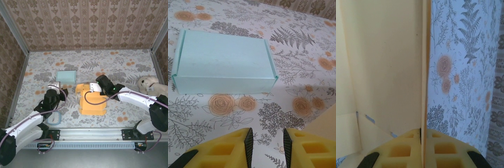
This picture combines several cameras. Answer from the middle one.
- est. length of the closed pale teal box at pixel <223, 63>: 6.0 inches
